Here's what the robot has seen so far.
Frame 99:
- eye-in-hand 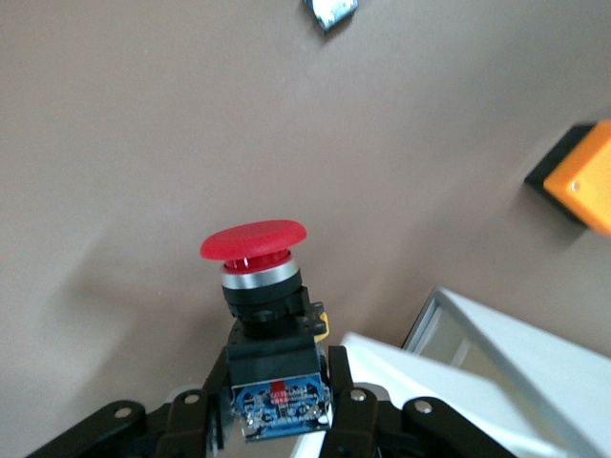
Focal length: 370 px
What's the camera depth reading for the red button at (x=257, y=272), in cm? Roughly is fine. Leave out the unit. 13
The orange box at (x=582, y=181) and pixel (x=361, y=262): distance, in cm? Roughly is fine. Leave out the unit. 21
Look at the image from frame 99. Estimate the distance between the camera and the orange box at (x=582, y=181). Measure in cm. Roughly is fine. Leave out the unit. 31
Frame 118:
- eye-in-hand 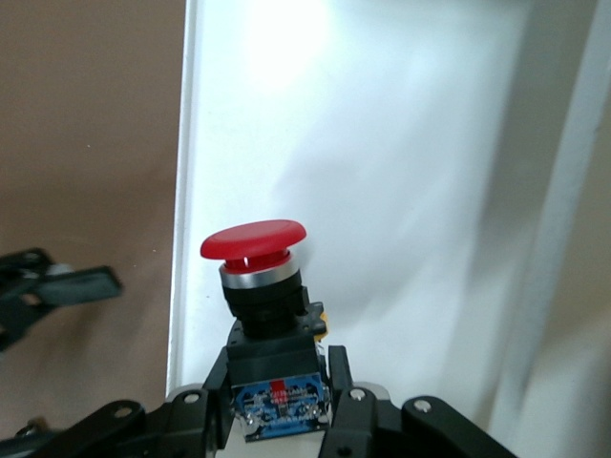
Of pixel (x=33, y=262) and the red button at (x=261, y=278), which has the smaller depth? red button at (x=261, y=278)
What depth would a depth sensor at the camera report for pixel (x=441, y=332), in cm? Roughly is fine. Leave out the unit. 22
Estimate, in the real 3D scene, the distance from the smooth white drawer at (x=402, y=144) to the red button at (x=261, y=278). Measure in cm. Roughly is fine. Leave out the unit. 11
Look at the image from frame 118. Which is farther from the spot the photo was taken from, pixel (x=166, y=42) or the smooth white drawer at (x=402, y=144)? pixel (x=166, y=42)
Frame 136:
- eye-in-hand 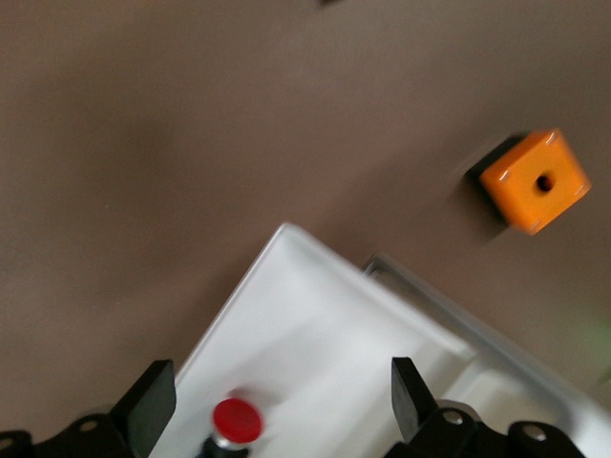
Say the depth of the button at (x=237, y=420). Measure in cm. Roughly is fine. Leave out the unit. 27
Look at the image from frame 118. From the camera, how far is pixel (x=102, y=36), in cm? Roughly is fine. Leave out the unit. 31
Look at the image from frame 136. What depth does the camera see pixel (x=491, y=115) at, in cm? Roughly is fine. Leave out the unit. 41
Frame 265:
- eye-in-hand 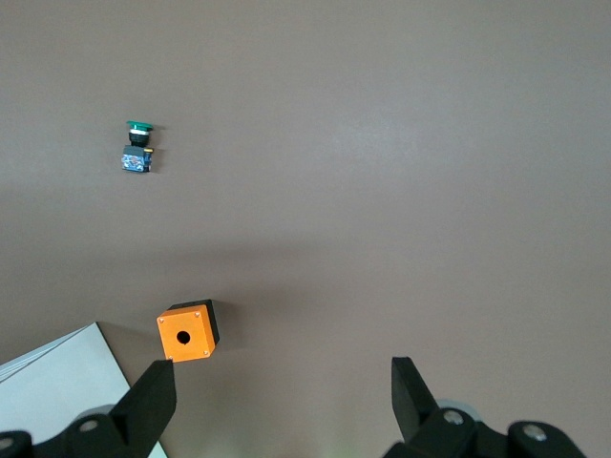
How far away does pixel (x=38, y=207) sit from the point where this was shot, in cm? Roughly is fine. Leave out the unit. 62
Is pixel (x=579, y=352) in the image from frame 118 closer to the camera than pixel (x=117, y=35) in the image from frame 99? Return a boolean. true
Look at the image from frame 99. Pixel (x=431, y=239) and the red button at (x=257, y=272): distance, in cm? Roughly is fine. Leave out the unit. 30
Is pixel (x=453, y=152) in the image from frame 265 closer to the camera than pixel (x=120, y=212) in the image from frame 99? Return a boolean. false
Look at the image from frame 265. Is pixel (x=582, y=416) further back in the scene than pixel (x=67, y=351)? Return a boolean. true
